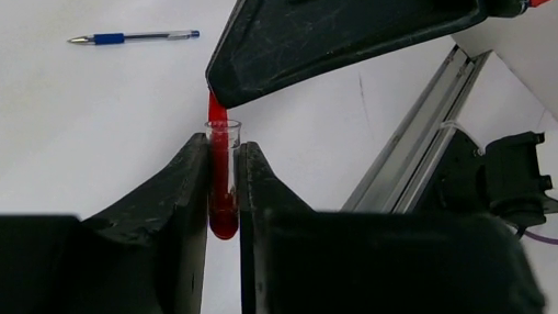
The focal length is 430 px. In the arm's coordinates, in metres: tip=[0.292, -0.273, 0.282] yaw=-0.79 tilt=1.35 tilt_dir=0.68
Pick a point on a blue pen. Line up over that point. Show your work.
Blue pen: at (100, 40)
Spot straight below the gripper: (105, 240)
Error right in the picture ≈ -0.035 m
Error up in the picture ≈ 0.187 m
Picture right, in the arm's axes = (cos(yaw), sin(yaw)) = (cos(-0.79), sin(-0.79)) = (0.704, -0.710)
Picture up, in the arm's axes = (-sin(yaw), cos(yaw)) = (0.710, 0.704)
Move = error right * picture right + error up * picture up = -0.035 * (0.704, -0.710) + 0.187 * (0.710, 0.704) = (0.108, 0.156) m
New position = tip + move = (0.292, -0.273) + (0.108, 0.156) = (0.400, -0.117) m
Length of the move = sqrt(0.108^2 + 0.156^2) = 0.190 m
Lined up before the move (within 0.02 m)? 0.190 >= 0.02, so no
